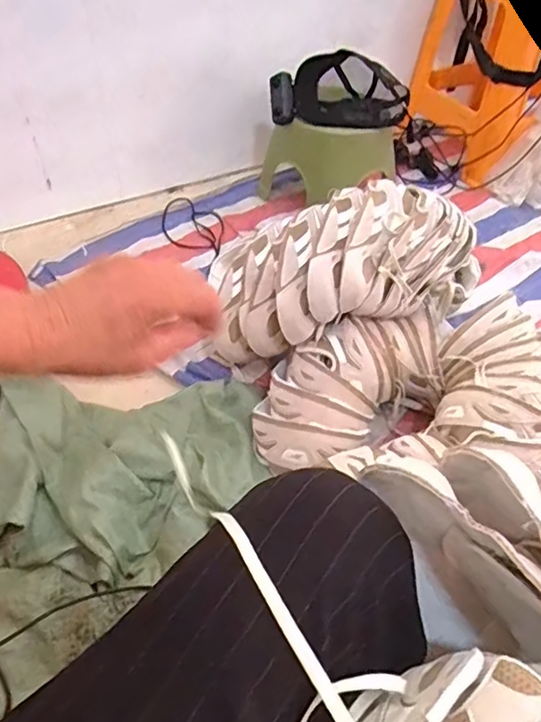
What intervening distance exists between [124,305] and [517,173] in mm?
1407

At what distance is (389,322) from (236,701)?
0.69 metres

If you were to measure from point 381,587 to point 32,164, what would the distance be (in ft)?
4.69

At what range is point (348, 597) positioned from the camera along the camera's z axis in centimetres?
35.0

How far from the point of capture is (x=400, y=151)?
1.60 meters

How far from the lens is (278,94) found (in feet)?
4.10

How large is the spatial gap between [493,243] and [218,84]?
0.82 meters

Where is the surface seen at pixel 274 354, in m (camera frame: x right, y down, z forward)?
(0.007, -0.011, 0.939)

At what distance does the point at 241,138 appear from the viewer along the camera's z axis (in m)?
1.63

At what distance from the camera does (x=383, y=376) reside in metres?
0.90

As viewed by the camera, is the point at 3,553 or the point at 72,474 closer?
the point at 3,553

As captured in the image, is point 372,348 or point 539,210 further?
point 539,210

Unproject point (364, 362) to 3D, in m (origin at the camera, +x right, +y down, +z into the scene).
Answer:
(0.140, 0.002, 0.850)

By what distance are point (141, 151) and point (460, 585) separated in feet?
4.72

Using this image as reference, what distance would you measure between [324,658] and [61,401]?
79.0cm

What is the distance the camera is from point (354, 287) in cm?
82.7

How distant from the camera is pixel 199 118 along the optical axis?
1.57m

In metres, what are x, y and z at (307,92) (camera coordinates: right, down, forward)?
(0.084, -0.601, 1.284)

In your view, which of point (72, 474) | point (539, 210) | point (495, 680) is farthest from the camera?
point (539, 210)

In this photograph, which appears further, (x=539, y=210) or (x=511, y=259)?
(x=539, y=210)

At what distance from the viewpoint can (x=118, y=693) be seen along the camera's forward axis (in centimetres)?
32.2

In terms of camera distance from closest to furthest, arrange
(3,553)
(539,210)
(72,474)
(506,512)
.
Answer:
(506,512) → (3,553) → (72,474) → (539,210)

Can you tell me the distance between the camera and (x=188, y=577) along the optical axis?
1.194ft
